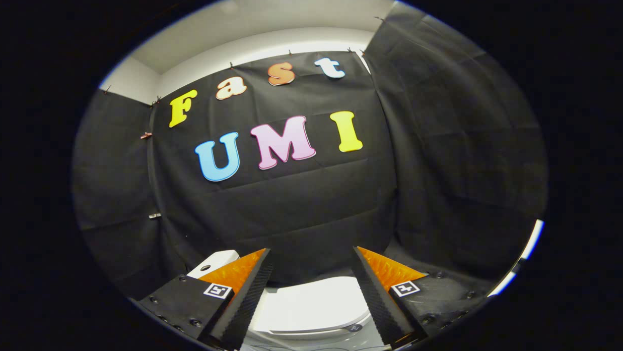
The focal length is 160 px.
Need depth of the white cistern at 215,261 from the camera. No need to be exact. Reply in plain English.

468mm from the camera.

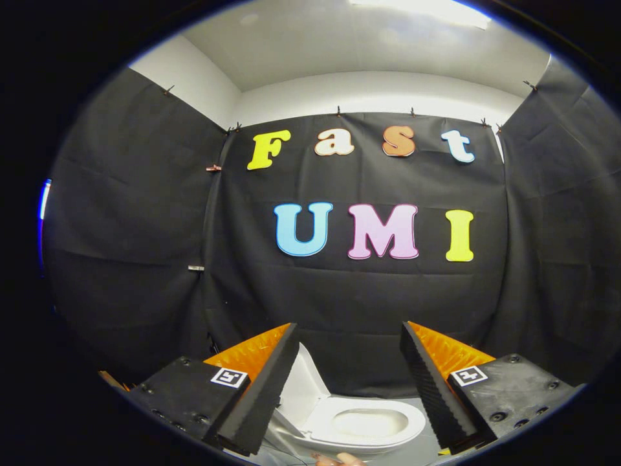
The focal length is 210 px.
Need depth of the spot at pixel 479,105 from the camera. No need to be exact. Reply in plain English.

1086mm from the camera.

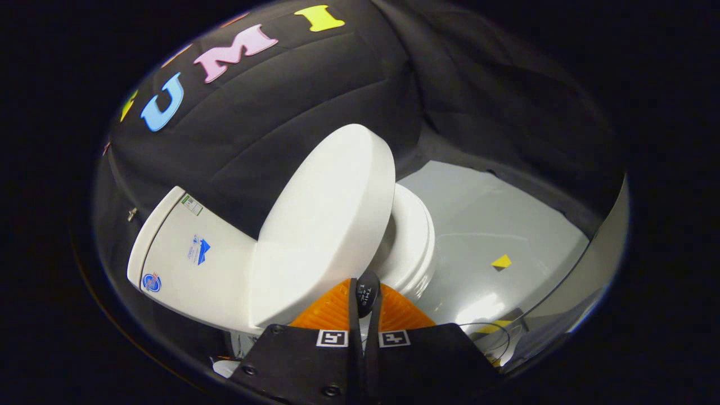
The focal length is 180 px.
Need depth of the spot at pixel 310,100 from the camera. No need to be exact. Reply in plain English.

560mm from the camera.

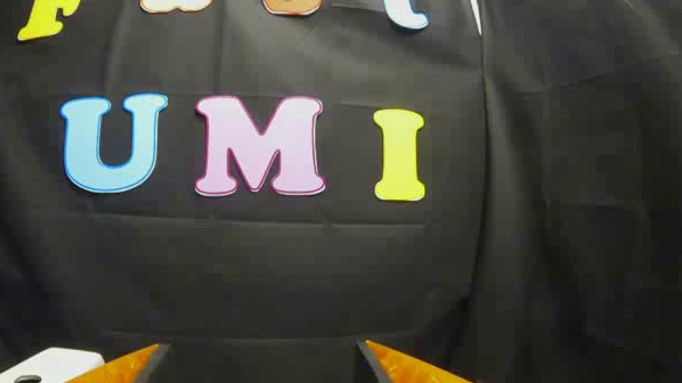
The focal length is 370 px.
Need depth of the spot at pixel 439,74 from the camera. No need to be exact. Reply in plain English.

1168mm from the camera.

